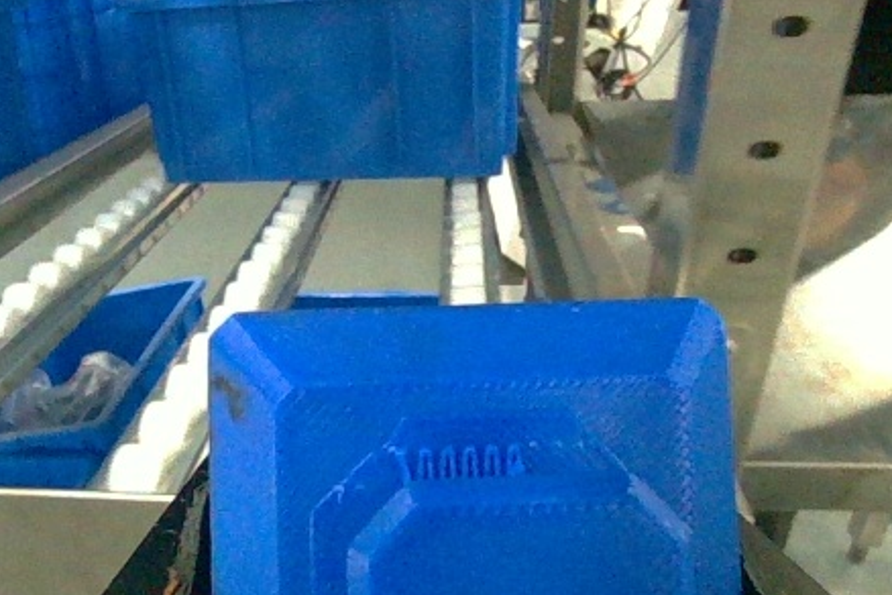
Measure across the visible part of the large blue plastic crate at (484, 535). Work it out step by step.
Physical span ≈ 4.5 cm
Edge pixels: (212, 542), (735, 530)
Span in the image = √((735 - 212)² + (542 - 530)²) = 523 px
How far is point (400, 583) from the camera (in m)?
0.063
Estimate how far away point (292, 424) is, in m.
0.064
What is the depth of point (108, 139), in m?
0.879
